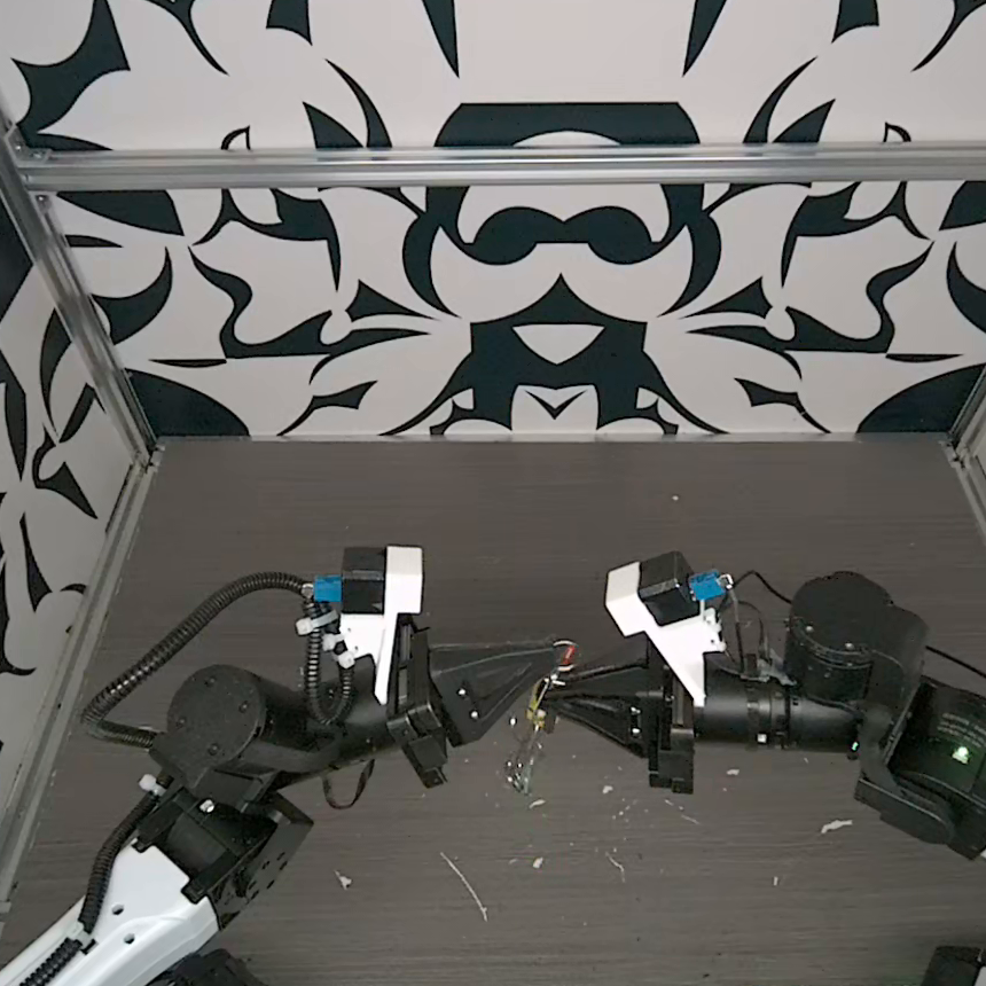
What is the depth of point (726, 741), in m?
0.530
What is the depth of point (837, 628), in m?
0.463
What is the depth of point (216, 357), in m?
1.166
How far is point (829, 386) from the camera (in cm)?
121.4
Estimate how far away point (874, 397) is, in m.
1.225
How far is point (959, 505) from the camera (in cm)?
120.0
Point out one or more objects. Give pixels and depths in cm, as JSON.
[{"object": "red handled wire keyring", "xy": [588, 804], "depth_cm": 89.7}]
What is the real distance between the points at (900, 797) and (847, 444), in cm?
86.3
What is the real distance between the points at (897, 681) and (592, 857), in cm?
49.3
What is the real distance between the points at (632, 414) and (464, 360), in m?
0.249
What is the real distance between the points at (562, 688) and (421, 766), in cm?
10.1
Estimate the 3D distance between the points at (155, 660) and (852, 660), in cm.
35.5
